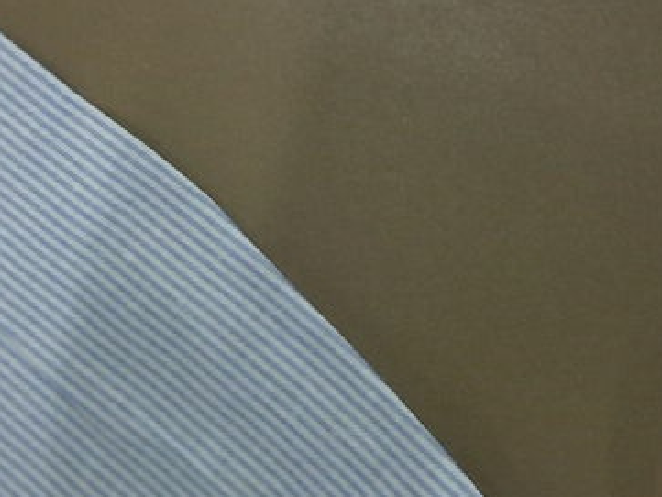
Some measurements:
depth reading for point (343, 52):
18.9 centimeters
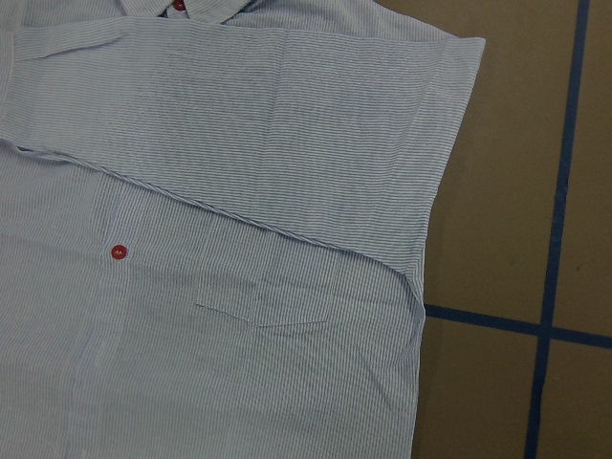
depth reading for point (550, 169):
38.7 centimeters
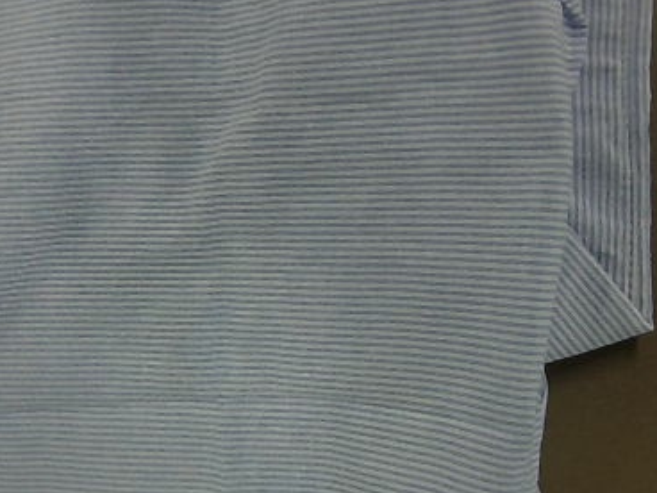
depth reading for point (234, 158):
28.2 centimeters
